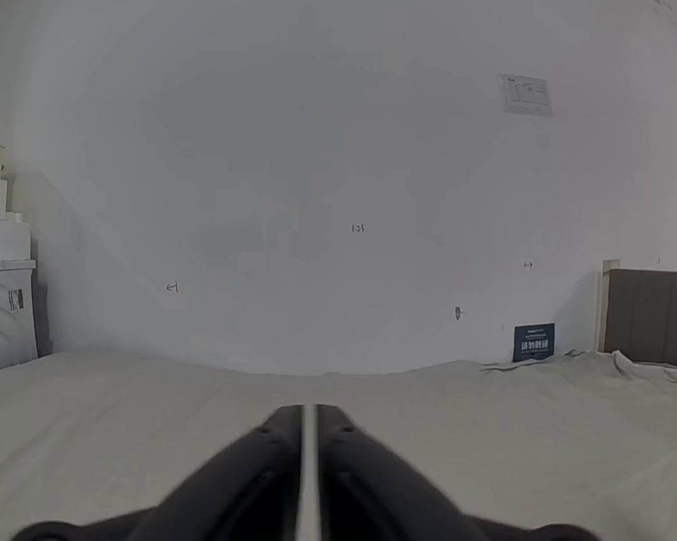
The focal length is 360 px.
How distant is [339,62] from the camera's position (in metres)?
1.120

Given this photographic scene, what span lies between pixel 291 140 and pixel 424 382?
0.872m

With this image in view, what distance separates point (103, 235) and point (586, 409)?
159.6 cm

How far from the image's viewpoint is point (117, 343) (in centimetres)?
115.9

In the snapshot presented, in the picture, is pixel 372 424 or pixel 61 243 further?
pixel 61 243

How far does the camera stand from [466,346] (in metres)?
1.164

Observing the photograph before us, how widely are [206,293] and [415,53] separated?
3.725 feet

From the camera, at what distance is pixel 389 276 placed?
1.154 metres

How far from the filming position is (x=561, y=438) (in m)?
0.572

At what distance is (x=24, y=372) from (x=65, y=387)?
0.214m

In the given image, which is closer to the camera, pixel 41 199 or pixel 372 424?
pixel 372 424

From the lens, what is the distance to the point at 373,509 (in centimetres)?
6.5

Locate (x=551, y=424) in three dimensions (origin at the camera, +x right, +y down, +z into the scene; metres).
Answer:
(0.457, 0.331, 0.636)

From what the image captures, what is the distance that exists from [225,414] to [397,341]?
616 mm

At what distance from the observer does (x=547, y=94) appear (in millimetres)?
1131

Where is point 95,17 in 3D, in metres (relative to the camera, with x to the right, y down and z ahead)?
(-1.093, -1.157, 1.093)

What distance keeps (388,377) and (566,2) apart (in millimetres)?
1768

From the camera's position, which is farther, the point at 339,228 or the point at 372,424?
the point at 339,228

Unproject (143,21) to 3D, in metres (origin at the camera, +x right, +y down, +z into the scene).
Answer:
(-0.799, -1.045, 1.099)

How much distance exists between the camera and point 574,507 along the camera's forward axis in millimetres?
378

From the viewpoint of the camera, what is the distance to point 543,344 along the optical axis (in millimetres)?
1167
